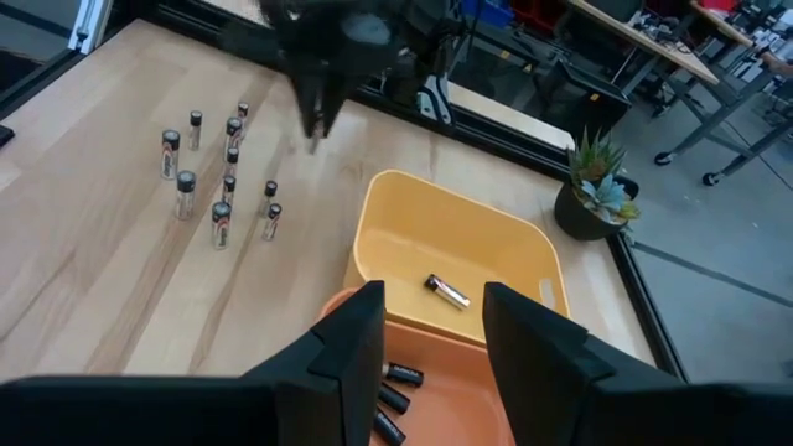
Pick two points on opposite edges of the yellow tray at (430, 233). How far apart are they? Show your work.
Physical size ≈ 20.8 cm
Opposite edges: (357, 233), (567, 302)
Apparent size = sqrt((567 - 357)^2 + (302 - 233)^2) = 221 px
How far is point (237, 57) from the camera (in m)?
0.531
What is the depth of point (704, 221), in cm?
281.9
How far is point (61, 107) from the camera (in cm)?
37.3
